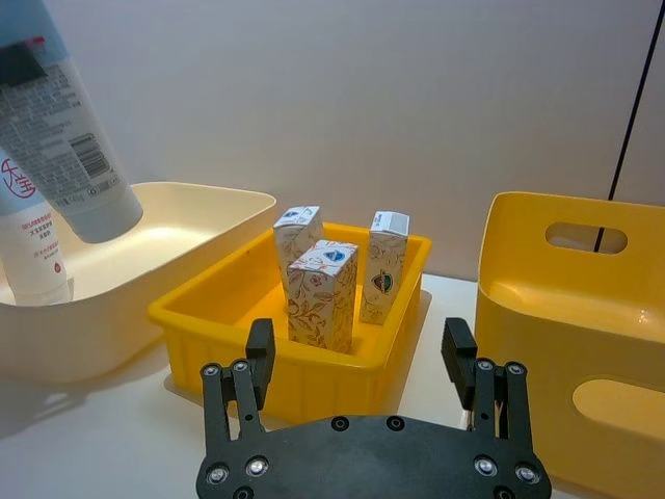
the spot at pixel (378, 375) camera depth (cm) ... 24.8
nearer of the spot at pixel (488, 96) and the spot at pixel (336, 437) ... spot at pixel (336, 437)
the spot at pixel (355, 317) / the spot at pixel (488, 96) distance (cm) ... 27.5
the spot at pixel (475, 54) distance from lens (cm) ... 42.6
